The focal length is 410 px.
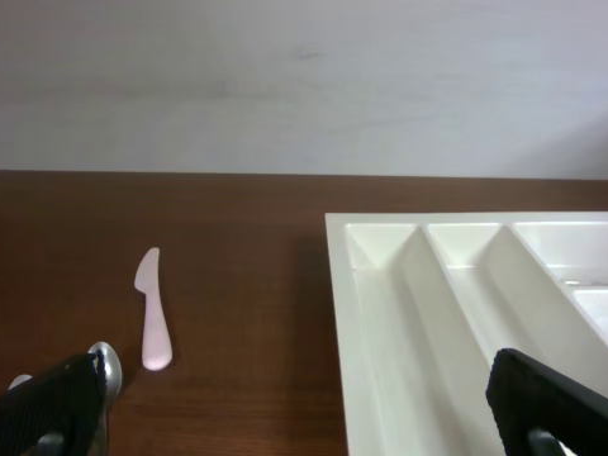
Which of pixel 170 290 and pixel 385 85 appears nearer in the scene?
pixel 170 290

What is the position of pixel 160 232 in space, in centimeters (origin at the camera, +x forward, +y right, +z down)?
(47.8, -16.8, 0.5)

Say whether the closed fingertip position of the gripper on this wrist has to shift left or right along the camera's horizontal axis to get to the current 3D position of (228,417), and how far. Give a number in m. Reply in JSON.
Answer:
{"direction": "left", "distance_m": 0.048}

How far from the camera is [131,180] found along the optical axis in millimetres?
610

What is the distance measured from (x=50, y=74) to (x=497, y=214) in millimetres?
606

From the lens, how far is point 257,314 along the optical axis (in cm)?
35.7

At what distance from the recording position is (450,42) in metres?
0.528

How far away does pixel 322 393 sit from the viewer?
287 mm

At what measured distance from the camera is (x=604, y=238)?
40.0cm

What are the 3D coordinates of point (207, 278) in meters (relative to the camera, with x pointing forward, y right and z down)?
(0.403, -0.095, 0.049)

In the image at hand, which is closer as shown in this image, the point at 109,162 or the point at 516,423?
the point at 516,423

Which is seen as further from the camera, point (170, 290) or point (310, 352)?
point (170, 290)

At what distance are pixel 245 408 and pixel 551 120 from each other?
1.807 ft

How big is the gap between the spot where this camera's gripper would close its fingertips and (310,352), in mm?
234

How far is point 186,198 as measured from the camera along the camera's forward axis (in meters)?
0.558

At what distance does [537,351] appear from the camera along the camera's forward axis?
322 millimetres

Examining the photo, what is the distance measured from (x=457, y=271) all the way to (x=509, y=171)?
274 millimetres

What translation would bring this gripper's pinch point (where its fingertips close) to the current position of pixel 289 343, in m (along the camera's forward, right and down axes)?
(0.233, -0.010, 0.058)

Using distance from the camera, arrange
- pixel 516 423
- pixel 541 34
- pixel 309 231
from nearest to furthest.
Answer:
pixel 516 423
pixel 309 231
pixel 541 34

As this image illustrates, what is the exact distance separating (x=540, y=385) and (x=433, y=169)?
1.854ft

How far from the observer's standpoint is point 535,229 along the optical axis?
39.7 cm

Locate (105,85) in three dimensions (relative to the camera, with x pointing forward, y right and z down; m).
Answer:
(0.572, -0.279, -0.200)

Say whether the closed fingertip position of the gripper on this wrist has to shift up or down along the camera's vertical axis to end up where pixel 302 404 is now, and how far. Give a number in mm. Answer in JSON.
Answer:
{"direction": "down", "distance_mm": 87}

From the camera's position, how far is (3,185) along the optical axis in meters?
0.600

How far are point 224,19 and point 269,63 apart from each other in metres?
0.077

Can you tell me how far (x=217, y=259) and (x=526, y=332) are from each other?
0.295m

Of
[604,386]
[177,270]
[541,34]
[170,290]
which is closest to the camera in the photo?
[604,386]
